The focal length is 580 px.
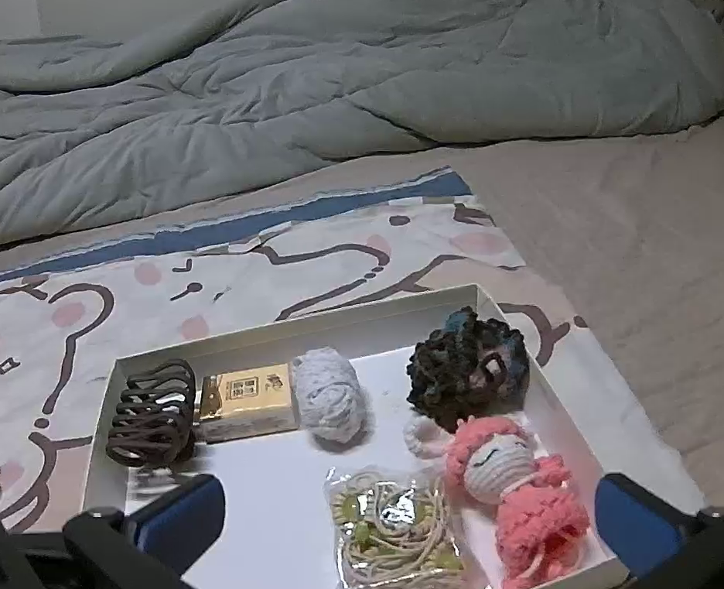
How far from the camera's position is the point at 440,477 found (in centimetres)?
34.2

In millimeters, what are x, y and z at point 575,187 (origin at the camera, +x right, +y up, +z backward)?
(289, 150, -746)

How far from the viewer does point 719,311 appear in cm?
50.6

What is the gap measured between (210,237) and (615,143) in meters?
0.66

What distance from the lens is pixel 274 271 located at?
2.023 ft

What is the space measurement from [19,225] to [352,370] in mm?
653

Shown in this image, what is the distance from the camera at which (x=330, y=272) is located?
60.5 cm

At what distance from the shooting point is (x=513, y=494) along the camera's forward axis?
315 millimetres

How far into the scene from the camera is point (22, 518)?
0.37 m

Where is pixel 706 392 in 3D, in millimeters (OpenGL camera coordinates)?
(295, -80, -427)

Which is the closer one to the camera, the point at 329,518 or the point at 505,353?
the point at 329,518

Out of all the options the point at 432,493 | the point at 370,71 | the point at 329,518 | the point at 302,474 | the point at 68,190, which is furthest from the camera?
the point at 370,71

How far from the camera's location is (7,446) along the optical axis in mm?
435

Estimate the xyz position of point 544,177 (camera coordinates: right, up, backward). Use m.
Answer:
(0.255, 0.168, -0.777)

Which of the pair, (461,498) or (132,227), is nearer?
(461,498)

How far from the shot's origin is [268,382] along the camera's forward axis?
43.7 centimetres

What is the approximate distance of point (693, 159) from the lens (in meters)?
0.80

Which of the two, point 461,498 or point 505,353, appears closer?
point 461,498

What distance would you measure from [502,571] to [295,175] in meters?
0.68

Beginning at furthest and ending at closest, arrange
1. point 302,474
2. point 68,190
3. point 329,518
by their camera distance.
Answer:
point 68,190 > point 302,474 > point 329,518

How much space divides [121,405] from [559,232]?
507mm

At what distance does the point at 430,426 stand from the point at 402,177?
0.48m

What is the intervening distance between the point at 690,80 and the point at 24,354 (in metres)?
1.12
